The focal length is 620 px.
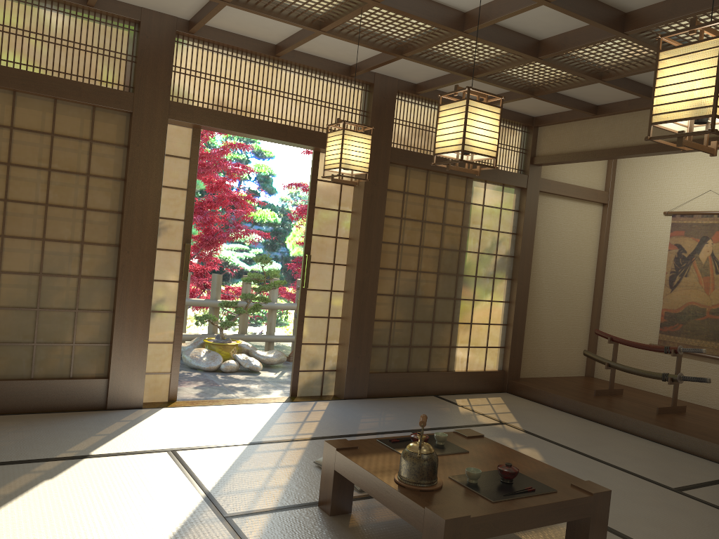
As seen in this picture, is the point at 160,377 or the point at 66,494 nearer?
the point at 66,494

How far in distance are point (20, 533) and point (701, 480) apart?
13.7 ft

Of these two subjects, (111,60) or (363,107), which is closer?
(111,60)

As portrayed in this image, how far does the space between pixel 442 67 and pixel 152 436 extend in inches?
139

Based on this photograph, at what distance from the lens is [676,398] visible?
5881mm

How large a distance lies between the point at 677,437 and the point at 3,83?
573cm

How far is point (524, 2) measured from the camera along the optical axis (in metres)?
3.74

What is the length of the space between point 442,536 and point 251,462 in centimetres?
173

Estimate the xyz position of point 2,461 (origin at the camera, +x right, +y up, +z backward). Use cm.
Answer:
(-198, -107, -345)

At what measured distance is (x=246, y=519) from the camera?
9.92 feet

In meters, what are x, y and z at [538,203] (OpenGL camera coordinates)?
(1.99, 0.73, -6.93)

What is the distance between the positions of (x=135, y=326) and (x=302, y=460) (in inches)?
67.7

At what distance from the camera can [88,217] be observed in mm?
4577

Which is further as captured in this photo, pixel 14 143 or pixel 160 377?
pixel 160 377

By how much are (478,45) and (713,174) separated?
3.42m

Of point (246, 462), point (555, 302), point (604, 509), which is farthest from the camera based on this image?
point (555, 302)

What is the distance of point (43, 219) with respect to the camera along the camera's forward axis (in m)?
4.43

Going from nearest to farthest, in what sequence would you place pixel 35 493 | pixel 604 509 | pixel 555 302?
pixel 604 509
pixel 35 493
pixel 555 302

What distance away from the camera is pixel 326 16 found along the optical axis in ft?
14.4

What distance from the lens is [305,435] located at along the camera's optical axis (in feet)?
14.7

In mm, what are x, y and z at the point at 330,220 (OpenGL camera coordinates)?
(-269, 456, -5738)

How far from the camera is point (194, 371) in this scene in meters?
6.78

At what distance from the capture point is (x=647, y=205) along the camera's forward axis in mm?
7076
